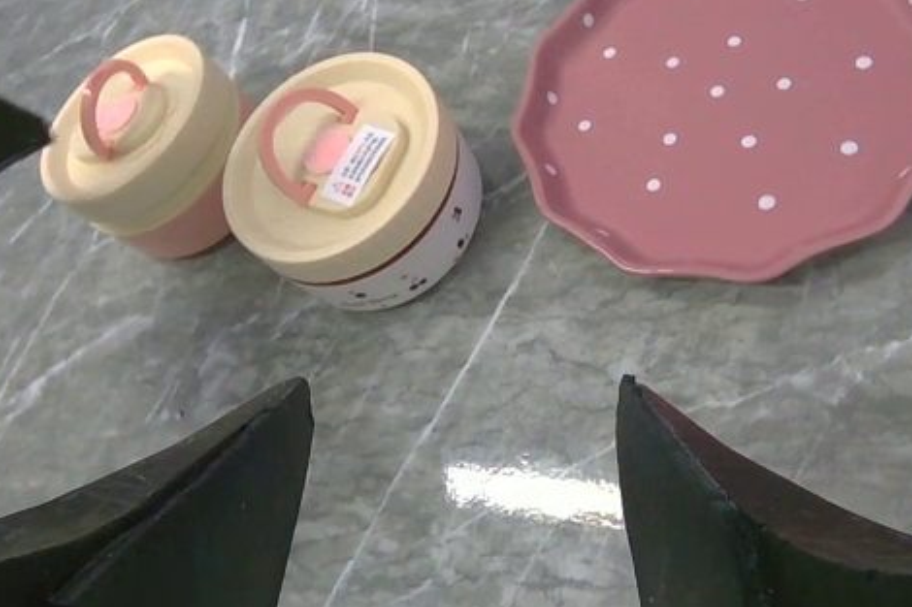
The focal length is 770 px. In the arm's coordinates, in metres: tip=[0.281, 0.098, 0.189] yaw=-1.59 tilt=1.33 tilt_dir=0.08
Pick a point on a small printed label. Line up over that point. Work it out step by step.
Small printed label: at (344, 187)
Where the gripper would land: (654, 532)
Offset right in the picture ≈ -0.112 m
Offset up in the picture ≈ 0.146 m
Picture right, in the arm's axes = (cos(yaw), sin(yaw)) = (cos(-1.59), sin(-1.59)) = (-0.019, -1.000)
Picture up, in the arm's axes = (-sin(yaw), cos(yaw)) = (1.000, -0.019)
Move = offset right * picture right + offset up * picture up = -0.112 * (-0.019, -1.000) + 0.146 * (1.000, -0.019) = (0.148, 0.109) m
New position = tip + move = (0.281, 0.098) + (0.148, 0.109) = (0.429, 0.207) m
Length of the move = sqrt(0.148^2 + 0.109^2) = 0.184 m
Lined up to begin with (within 0.02 m)? 0.184 >= 0.02, so no
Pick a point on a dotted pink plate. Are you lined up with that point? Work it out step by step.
Dotted pink plate: at (746, 99)
Where the gripper would land: (654, 532)
Offset right in the picture ≈ 0.060 m
Offset up in the picture ≈ 0.187 m
Picture right, in the arm's axes = (cos(yaw), sin(yaw)) = (cos(-1.59), sin(-1.59)) = (-0.019, -1.000)
Picture up, in the arm's axes = (-sin(yaw), cos(yaw)) = (1.000, -0.019)
Move = offset right * picture right + offset up * picture up = 0.060 * (-0.019, -1.000) + 0.187 * (1.000, -0.019) = (0.186, -0.064) m
New position = tip + move = (0.281, 0.098) + (0.186, -0.064) = (0.467, 0.034) m
Length of the move = sqrt(0.186^2 + (-0.064)^2) = 0.197 m
Lined up (within 0.02 m)? 0.197 >= 0.02, so no
